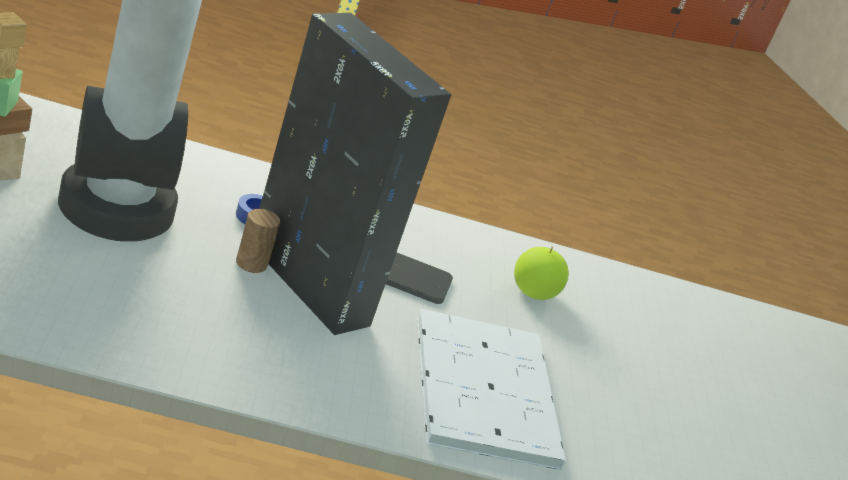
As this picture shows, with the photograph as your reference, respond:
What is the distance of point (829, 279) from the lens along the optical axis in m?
3.62

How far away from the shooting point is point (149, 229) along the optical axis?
1460 mm

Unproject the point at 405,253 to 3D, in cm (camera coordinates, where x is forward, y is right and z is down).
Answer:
(161.9, -2.4, 1.8)

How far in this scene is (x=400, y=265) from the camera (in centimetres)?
157.6

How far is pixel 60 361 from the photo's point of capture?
125.6cm

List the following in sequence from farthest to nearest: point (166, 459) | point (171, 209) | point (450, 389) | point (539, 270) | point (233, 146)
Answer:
1. point (233, 146)
2. point (166, 459)
3. point (539, 270)
4. point (171, 209)
5. point (450, 389)

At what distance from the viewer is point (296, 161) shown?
1431 mm

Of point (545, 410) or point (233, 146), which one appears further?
point (233, 146)

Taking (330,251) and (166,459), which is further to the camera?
(166,459)

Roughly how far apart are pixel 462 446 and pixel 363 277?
0.721 ft

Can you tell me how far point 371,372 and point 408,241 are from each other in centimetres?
29.6

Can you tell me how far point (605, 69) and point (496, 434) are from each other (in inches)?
129.71

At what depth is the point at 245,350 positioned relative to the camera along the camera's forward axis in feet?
4.45

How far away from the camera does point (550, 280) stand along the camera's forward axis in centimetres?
158.2

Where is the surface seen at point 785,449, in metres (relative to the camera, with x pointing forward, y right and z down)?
(1.508, 0.438, 0.254)

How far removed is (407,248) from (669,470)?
450mm

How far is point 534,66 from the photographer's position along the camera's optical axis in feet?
14.11
